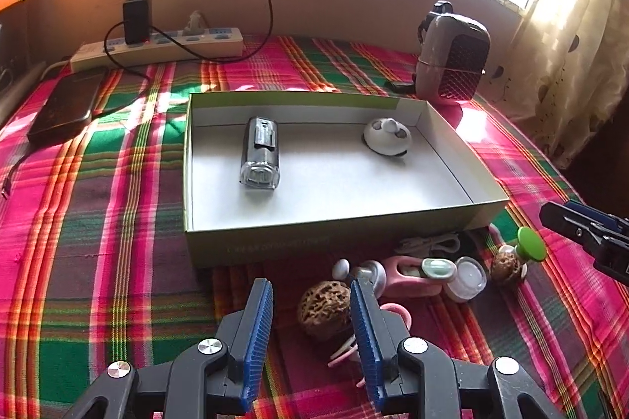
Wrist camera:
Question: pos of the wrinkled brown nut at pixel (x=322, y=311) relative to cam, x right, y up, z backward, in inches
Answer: 0.2, -1.9, -5.5

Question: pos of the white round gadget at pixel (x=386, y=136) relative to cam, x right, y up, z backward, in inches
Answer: 2.7, 2.6, -10.6

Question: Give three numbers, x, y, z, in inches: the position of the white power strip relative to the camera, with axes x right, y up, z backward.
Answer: -4.8, 9.0, -14.3

